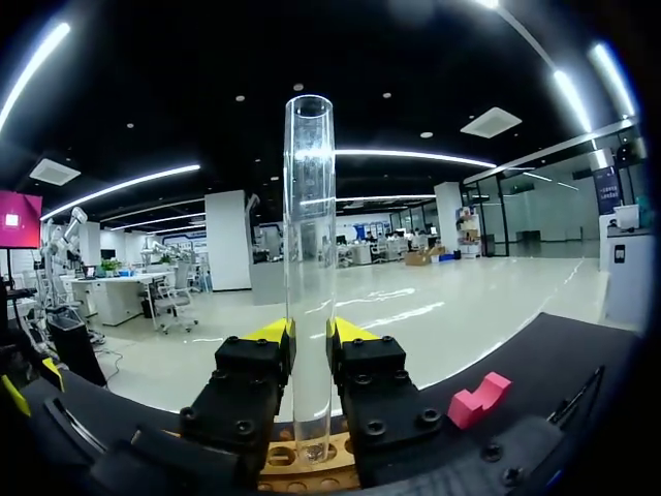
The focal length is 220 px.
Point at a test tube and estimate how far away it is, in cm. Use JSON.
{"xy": [308, 119], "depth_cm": 9.2}
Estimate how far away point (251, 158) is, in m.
3.879
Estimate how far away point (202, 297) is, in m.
4.159
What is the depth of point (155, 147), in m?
2.735
